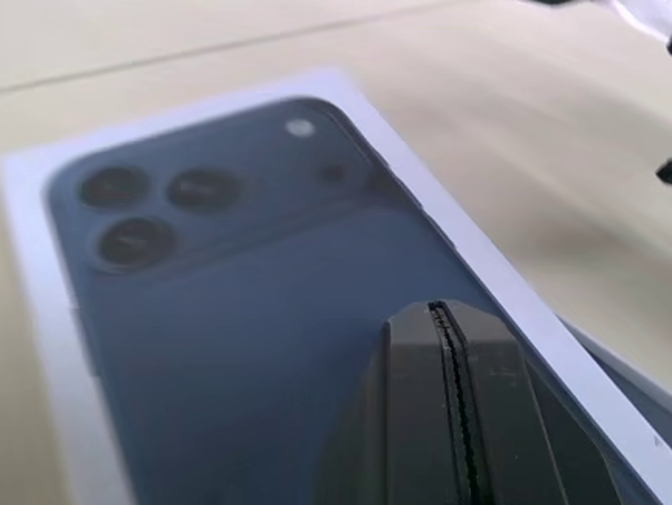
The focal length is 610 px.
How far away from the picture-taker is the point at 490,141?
10.78 inches

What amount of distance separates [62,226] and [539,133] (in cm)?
22.7

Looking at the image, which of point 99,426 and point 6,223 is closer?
point 99,426

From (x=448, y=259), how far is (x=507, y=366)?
2.82 inches

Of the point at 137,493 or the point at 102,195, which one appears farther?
the point at 102,195

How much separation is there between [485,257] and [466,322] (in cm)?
7.2

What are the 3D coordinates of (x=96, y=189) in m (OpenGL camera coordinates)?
(-0.062, 0.016, -0.163)

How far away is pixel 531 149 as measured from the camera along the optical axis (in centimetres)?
28.1

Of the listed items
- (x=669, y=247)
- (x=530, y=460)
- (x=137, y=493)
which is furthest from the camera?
(x=669, y=247)

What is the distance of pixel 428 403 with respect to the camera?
2.64 inches

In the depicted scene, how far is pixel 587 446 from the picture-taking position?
6.3 cm

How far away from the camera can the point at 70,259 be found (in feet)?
0.480

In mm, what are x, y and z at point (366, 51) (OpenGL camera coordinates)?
(16, 104, -318)

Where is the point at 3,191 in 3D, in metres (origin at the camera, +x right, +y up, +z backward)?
(-0.088, 0.016, -0.167)

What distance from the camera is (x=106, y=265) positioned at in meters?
0.144

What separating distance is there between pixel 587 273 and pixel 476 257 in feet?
0.299

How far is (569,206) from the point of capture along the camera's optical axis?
0.252m

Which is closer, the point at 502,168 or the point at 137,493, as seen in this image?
the point at 137,493

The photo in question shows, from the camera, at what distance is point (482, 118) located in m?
0.291

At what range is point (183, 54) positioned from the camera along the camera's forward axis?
10.16 inches

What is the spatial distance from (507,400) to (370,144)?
127 millimetres

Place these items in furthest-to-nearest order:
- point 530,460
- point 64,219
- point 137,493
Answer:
point 64,219 → point 137,493 → point 530,460

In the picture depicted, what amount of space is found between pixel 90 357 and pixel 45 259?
1.36 inches
